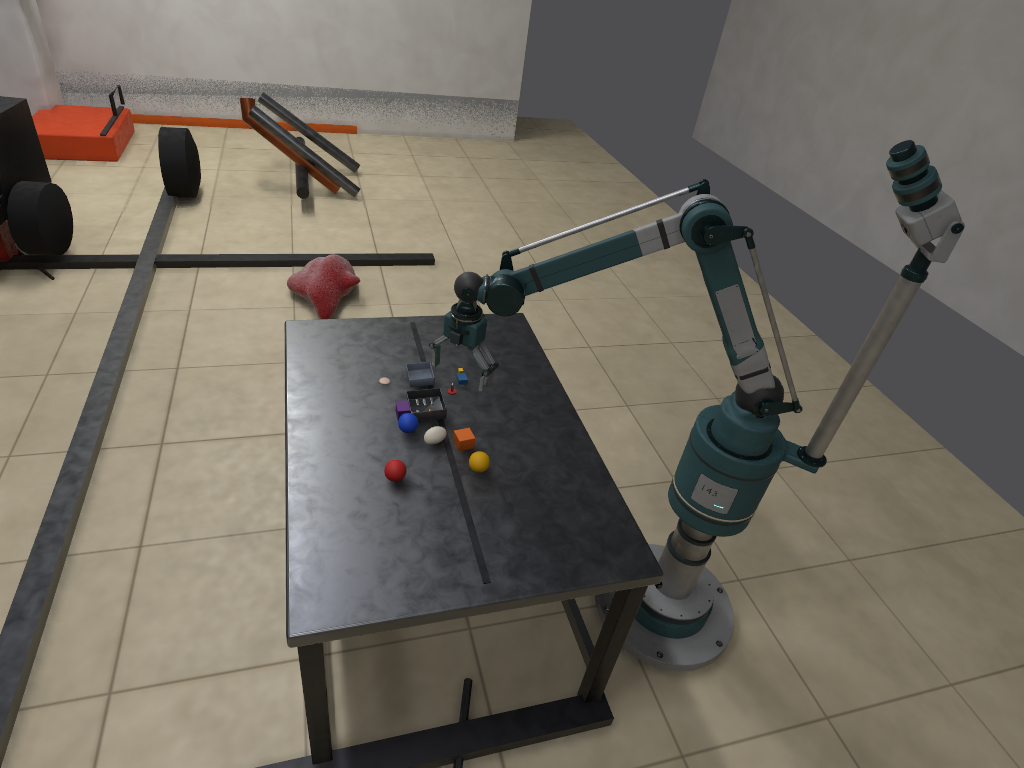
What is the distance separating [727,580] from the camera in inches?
109.05

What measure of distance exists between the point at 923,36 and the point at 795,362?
3.40 meters

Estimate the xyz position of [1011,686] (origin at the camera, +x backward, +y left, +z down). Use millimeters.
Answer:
(-2533, -1978, 1198)

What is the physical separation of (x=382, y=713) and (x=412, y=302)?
2717 millimetres

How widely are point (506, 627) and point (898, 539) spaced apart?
2.01 metres

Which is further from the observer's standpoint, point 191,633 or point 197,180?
point 197,180

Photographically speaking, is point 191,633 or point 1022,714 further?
point 1022,714

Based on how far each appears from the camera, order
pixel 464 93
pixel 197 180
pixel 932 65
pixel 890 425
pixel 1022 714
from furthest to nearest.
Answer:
pixel 464 93
pixel 932 65
pixel 197 180
pixel 890 425
pixel 1022 714

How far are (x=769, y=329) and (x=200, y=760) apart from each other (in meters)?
4.18

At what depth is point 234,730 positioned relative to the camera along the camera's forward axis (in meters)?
2.04

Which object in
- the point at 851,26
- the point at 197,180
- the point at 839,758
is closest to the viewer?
the point at 839,758

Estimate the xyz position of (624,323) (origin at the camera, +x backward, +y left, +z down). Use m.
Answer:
(-4.430, -0.779, -0.419)

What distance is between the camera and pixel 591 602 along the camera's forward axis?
2.59m

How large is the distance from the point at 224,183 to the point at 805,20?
6000mm

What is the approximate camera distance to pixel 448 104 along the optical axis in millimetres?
7064

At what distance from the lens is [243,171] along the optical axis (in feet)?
18.75

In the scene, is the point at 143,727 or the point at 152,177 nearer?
the point at 143,727

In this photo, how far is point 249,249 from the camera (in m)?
4.58

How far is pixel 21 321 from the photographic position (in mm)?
3576

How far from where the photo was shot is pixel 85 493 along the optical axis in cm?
268.8

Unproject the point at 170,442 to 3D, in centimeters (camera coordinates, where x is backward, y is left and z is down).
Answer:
(-299.2, 159.8, 27.4)

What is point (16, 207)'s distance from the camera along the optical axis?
3747 millimetres

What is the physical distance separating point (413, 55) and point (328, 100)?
1006 mm
